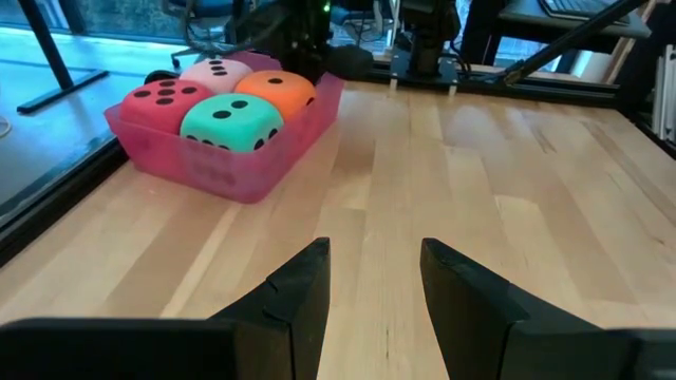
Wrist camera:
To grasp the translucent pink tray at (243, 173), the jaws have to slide left.
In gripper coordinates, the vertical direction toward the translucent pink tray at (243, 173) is down.
